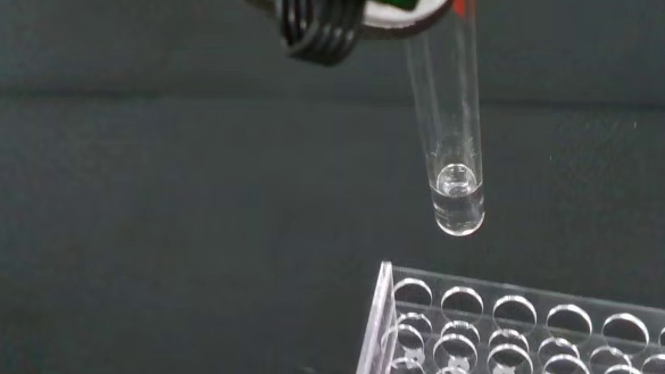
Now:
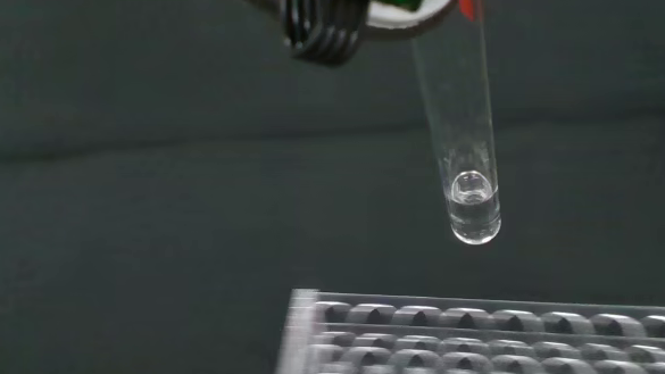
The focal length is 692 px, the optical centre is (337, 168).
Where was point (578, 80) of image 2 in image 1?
out of view
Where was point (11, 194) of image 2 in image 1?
[97, 132]
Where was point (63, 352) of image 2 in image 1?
[135, 299]
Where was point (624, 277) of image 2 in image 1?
out of view
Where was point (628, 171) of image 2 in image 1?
out of view
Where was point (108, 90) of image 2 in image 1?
[202, 37]
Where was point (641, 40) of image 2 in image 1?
out of view
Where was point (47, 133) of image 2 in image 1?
[137, 74]
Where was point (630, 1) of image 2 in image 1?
out of view
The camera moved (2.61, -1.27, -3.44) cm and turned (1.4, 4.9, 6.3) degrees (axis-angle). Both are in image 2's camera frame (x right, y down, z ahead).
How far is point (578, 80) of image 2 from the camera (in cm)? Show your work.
Same point in image 1: out of view, so can't triangulate
Depth by eye ≈ 55.2 cm
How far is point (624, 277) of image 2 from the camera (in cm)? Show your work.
Same point in image 1: out of view, so can't triangulate
Depth by eye ≈ 43.9 cm
